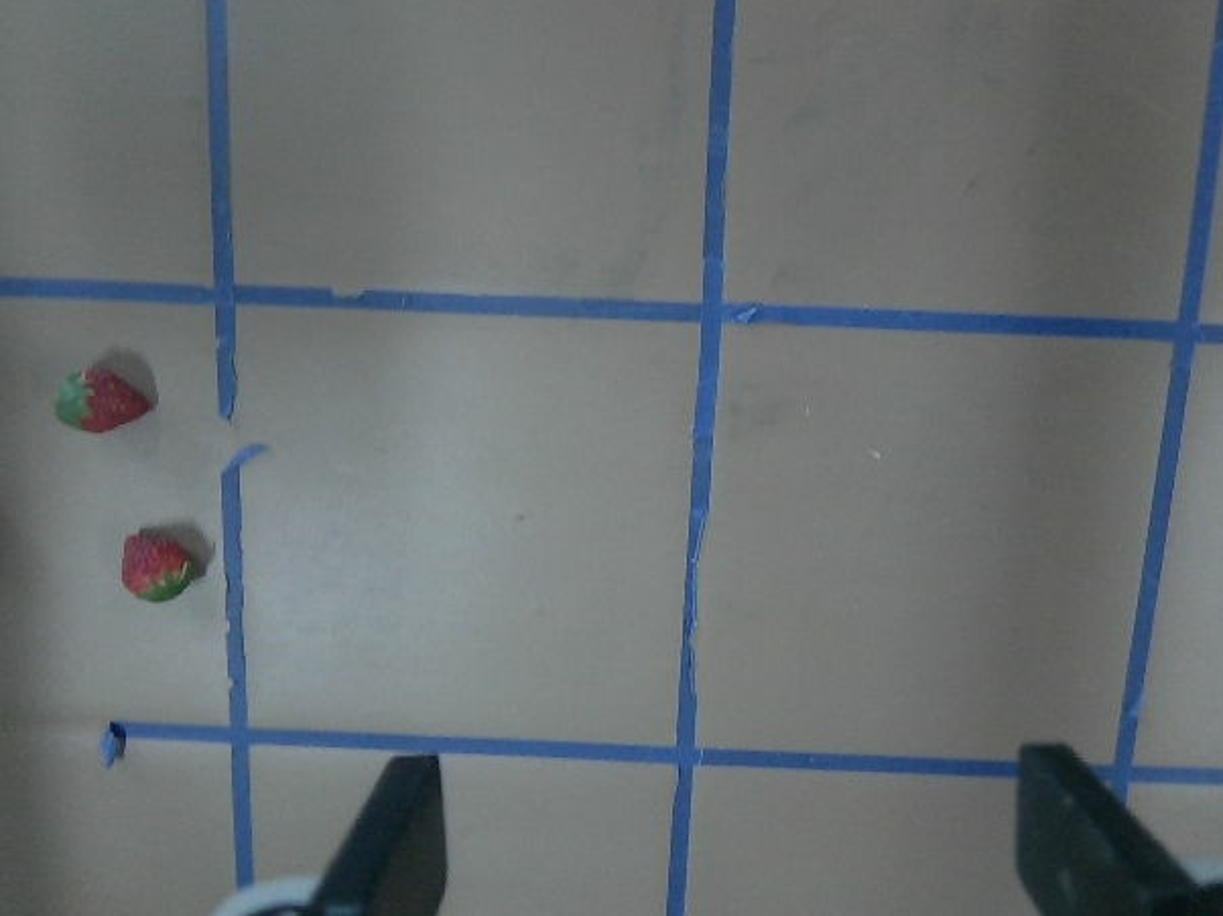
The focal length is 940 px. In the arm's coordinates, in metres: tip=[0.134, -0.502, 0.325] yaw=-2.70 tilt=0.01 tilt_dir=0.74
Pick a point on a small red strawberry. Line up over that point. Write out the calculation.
Small red strawberry: at (96, 403)
Going straight down, the gripper lands at: (687, 476)
Gap right in the picture ≈ -0.286 m
Gap up in the picture ≈ 0.047 m
Picture right, in the arm's axes = (cos(yaw), sin(yaw)) = (cos(-2.70), sin(-2.70)) = (-0.904, -0.427)
Picture up, in the arm's axes = (-sin(yaw), cos(yaw)) = (0.427, -0.904)
Move = gap right × picture right + gap up × picture up = -0.286 × (-0.904, -0.427) + 0.047 × (0.427, -0.904) = (0.279, 0.080) m
Target = tip + move = (0.134, -0.502) + (0.279, 0.080) = (0.413, -0.422) m
Distance to move = √(0.279² + 0.080²) = 0.290 m
Lined up already (within 0.02 m)? 0.290 ≥ 0.02, so no
